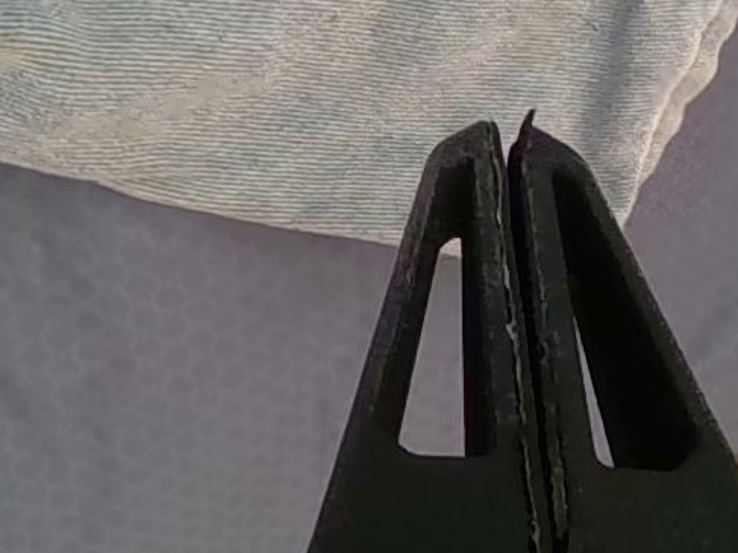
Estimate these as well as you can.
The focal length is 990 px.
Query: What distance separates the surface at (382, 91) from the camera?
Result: roughly 226 millimetres
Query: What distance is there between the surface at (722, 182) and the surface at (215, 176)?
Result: roughly 153 millimetres
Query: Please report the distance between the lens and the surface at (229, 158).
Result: roughly 219 millimetres
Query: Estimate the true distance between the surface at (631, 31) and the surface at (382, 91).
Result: roughly 68 millimetres
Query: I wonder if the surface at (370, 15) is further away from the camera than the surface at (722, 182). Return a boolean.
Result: false
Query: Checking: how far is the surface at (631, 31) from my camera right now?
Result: roughly 241 millimetres
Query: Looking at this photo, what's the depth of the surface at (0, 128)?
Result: roughly 197 millimetres
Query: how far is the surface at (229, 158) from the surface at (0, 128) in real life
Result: roughly 48 millimetres
